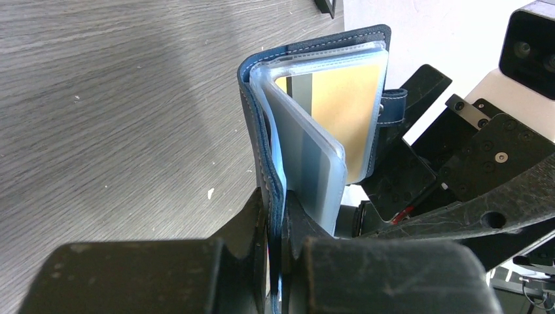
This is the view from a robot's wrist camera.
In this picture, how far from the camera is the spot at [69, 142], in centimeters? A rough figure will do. About 15cm
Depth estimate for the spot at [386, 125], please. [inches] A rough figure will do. About 7in
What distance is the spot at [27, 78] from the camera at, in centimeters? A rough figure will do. About 13cm
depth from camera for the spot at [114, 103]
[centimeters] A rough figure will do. About 17cm
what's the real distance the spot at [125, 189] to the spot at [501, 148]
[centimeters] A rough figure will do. About 23cm
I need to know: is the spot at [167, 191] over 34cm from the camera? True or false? False
